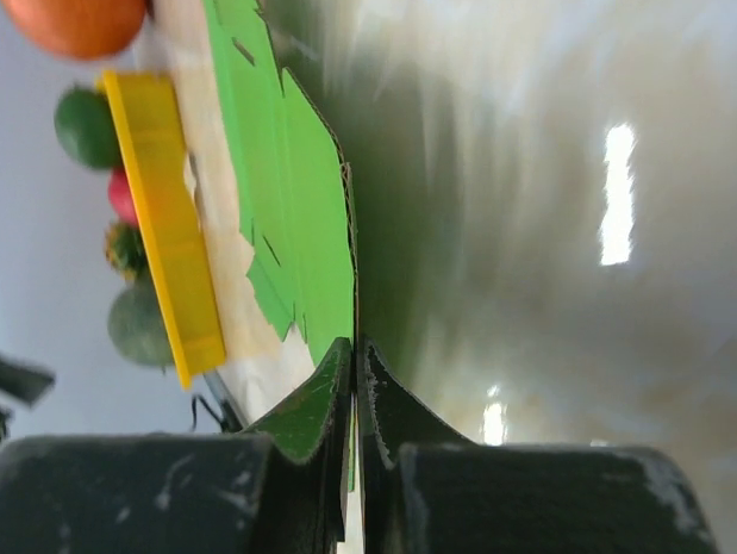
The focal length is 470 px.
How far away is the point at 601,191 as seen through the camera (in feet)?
0.321

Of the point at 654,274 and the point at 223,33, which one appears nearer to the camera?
the point at 654,274

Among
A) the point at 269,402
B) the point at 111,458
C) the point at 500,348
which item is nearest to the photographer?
the point at 111,458

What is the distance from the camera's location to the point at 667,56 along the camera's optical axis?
0.267 ft

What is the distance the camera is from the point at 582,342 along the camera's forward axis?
0.111 meters

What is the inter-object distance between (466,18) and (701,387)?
0.100 metres

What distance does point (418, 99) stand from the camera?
143 millimetres

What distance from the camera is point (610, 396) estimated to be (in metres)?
0.108

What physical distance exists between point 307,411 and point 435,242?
83mm

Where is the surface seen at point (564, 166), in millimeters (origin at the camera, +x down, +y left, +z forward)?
(-25, -44, 104)

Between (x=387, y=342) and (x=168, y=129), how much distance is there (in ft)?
1.298

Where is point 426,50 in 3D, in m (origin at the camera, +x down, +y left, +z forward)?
(-0.065, -0.017, 0.134)

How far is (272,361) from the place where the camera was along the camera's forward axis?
393 mm

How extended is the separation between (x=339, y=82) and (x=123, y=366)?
815 millimetres

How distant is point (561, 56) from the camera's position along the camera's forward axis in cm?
9.9

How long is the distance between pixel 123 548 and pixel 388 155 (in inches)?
5.90

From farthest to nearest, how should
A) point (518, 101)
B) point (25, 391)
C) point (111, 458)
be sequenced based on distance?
point (25, 391)
point (518, 101)
point (111, 458)

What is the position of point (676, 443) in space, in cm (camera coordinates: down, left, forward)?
(3.5, -6.5, 9.6)

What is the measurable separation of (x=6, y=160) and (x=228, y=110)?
59.1 cm

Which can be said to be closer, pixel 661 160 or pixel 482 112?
pixel 661 160

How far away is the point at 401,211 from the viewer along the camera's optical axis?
0.545 feet

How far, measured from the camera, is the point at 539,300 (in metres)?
0.120

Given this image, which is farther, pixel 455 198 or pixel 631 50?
pixel 455 198
